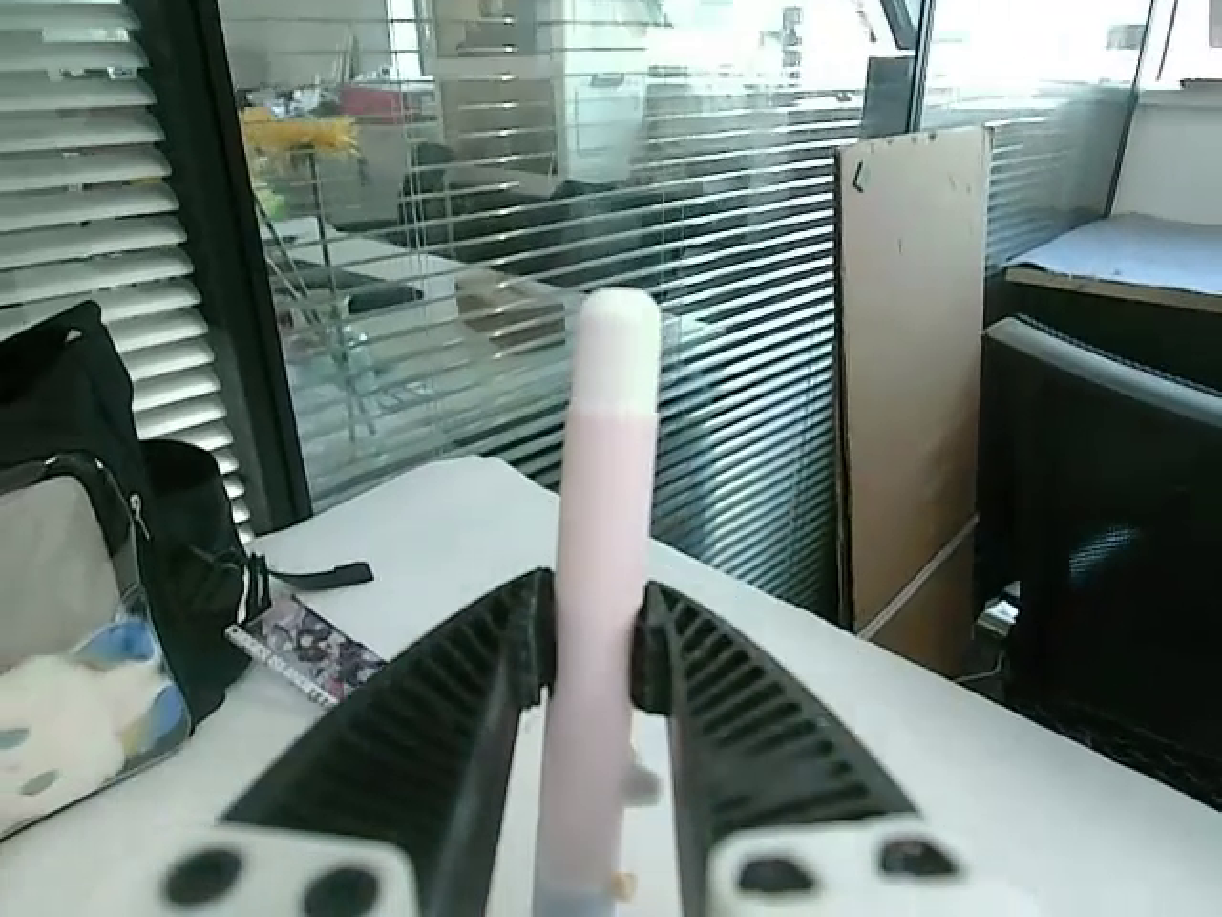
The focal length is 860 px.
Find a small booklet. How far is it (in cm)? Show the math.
Location: (291, 639)
Endpoints: (285, 675), (325, 619)
Size in the image = √((325 - 285)² + (675 - 619)²) = 69 px
True size ≈ 4.2 cm
Distance from the camera = focal length × true size / size in the image = 860 × 4.2 / 69 = 52.3 cm
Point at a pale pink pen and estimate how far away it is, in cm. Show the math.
Location: (617, 352)
Endpoints: (555, 600), (639, 607)
Size in the image = √((639 - 555)² + (607 - 600)²) = 84 px
True size ≈ 1.2 cm
Distance from the camera = focal length × true size / size in the image = 860 × 1.2 / 84 = 12.3 cm
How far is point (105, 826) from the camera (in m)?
0.431
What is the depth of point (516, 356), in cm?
85.0
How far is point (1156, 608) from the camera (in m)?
0.547
